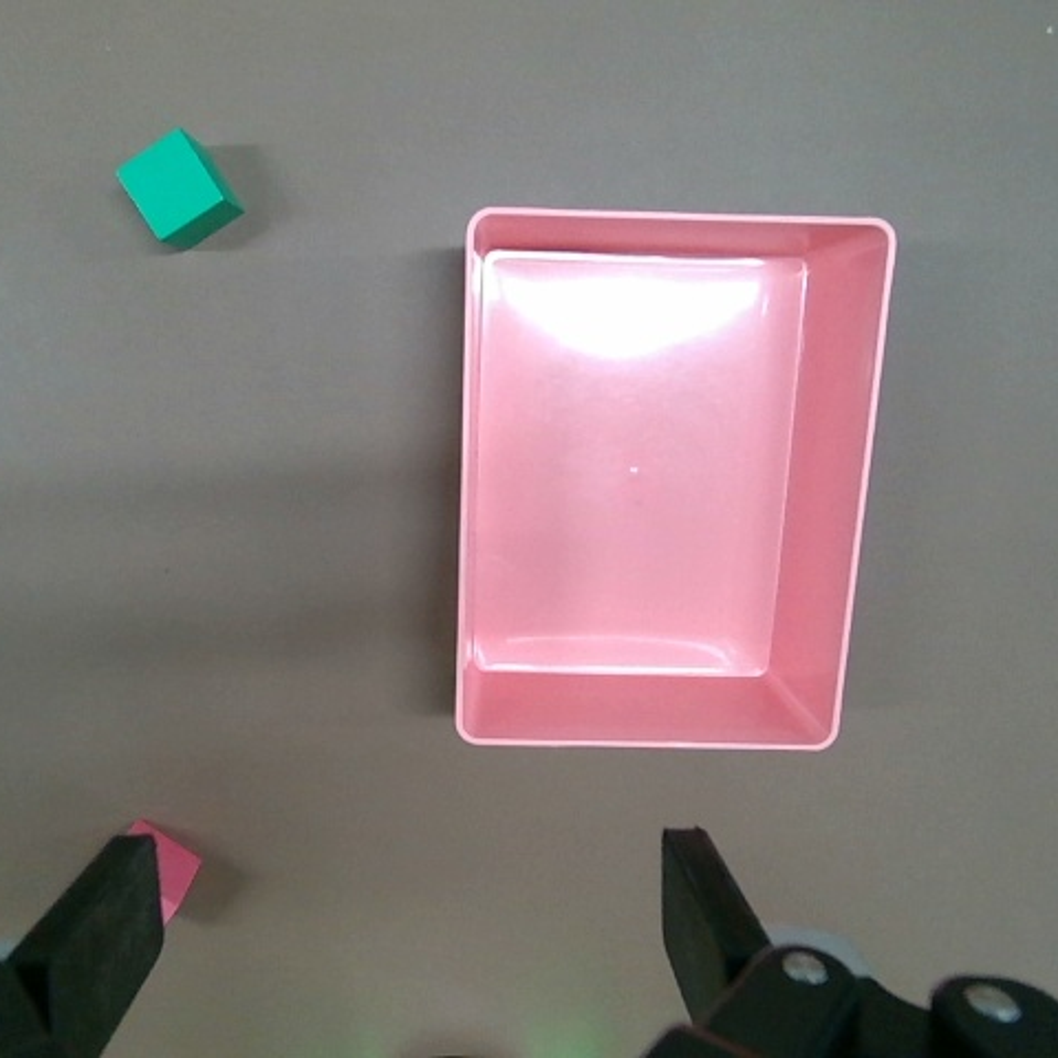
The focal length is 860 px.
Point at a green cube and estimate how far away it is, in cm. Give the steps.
Location: (170, 181)
Endpoints: (141, 215), (215, 167)
Span in the image = sqrt((215 - 141)^2 + (215 - 167)^2) = 88 px
Physical span ≈ 5.4 cm
Distance from the camera = focal length * physical span / span in the image = 860 * 5.4 / 88 = 52.8 cm
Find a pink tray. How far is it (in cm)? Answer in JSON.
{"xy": [671, 391], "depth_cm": 58.7}
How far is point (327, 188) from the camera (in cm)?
55.9
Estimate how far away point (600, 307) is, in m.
0.57
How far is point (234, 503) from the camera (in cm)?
60.5
